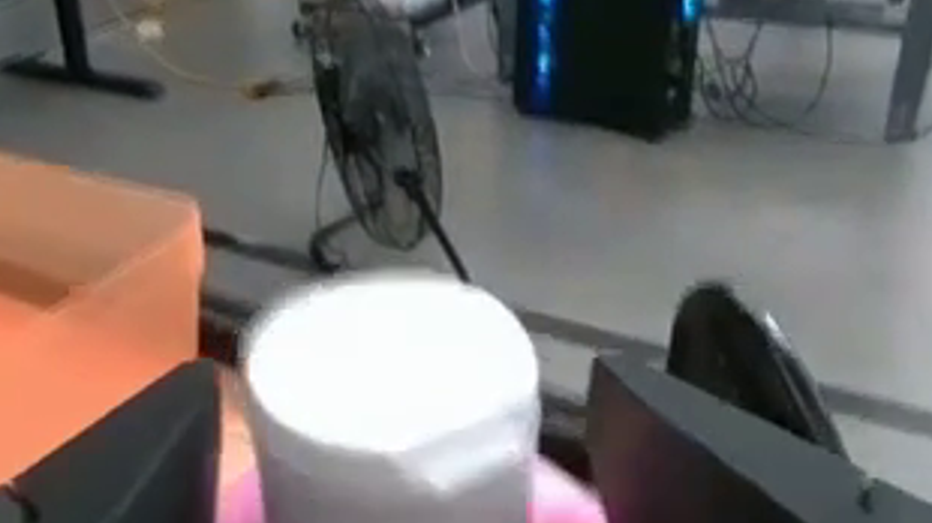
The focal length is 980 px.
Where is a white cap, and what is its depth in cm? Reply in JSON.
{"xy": [386, 359], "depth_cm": 9.8}
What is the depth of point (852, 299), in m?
1.93
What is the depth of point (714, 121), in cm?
279.2
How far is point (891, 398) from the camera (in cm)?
164.7
